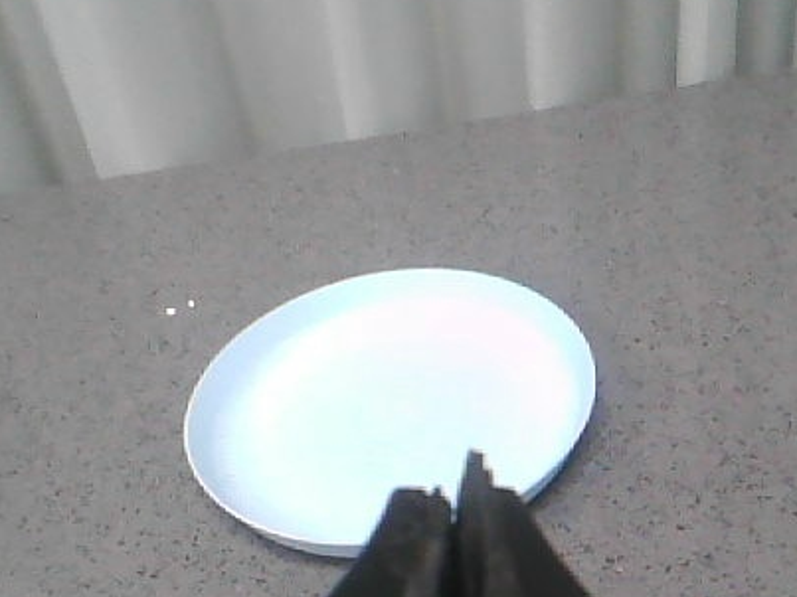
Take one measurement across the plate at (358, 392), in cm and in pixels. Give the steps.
Real size ~ 18.2 cm
Edge pixels: (193, 467), (586, 340)
Size in pixels = sqrt((586 - 193)**2 + (467 - 340)**2) = 413 px
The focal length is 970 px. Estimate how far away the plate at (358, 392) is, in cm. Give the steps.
Depth = focal length * real size / size in pixels = 970 * 18.2 / 413 = 42.7 cm
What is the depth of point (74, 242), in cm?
62.2
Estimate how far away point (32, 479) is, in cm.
44.8
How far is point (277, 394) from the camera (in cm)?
46.9
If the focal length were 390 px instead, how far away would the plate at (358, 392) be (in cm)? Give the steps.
Depth = focal length * real size / size in pixels = 390 * 18.2 / 413 = 17.2 cm
